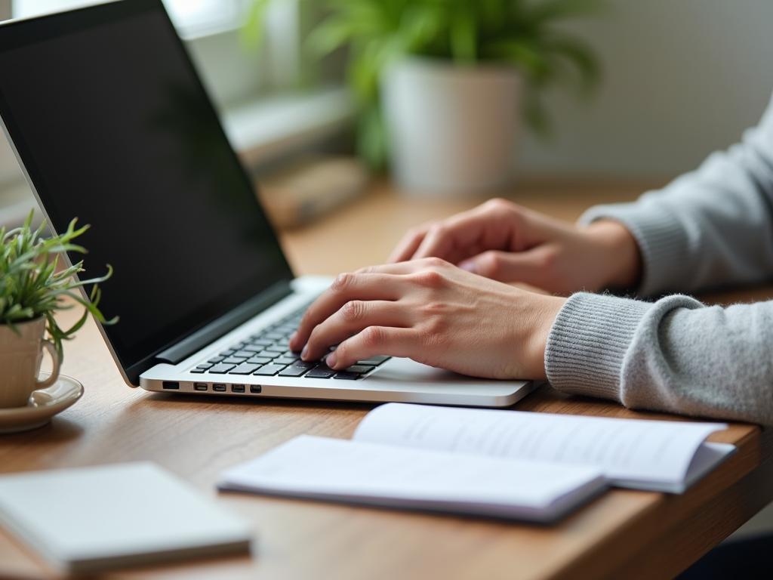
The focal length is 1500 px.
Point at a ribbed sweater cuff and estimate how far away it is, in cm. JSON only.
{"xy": [591, 343], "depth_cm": 90.5}
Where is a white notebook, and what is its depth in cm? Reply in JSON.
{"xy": [485, 461], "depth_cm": 80.3}
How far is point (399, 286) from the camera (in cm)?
96.3
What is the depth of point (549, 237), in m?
1.138
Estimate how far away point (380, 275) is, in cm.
96.8
